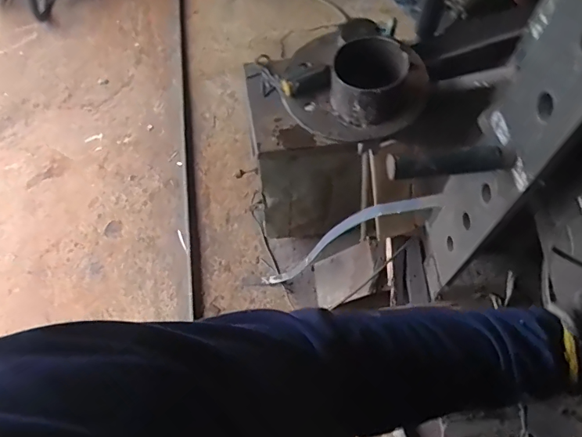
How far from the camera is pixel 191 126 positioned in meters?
1.842

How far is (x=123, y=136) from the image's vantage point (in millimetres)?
1860

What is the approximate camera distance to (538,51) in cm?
50.5

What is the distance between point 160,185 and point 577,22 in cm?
152.1

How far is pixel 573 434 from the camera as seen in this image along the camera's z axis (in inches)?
34.80

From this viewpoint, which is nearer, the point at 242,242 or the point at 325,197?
the point at 325,197

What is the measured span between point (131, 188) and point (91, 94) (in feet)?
2.149

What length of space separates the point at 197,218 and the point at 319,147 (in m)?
0.694

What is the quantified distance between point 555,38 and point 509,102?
11.1 cm

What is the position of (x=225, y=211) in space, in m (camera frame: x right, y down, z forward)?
(-0.249, -0.028, 1.676)

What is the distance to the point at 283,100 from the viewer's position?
0.730 m

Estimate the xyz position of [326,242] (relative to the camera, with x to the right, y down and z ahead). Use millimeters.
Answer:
(92, 62, 1156)

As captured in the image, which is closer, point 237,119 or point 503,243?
point 503,243

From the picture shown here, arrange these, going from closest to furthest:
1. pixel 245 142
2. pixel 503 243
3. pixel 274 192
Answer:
pixel 503 243 < pixel 274 192 < pixel 245 142

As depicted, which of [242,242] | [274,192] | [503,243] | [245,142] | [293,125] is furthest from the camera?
[245,142]

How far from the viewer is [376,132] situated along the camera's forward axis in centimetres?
70.2

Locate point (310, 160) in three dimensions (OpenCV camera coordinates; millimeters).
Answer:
(52, -153, 1165)

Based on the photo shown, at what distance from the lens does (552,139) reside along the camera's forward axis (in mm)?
494

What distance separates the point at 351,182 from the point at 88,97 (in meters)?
1.469

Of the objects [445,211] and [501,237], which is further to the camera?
[501,237]

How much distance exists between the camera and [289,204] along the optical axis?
133.2 cm

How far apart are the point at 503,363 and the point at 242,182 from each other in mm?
1437

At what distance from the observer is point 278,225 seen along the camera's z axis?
1433mm
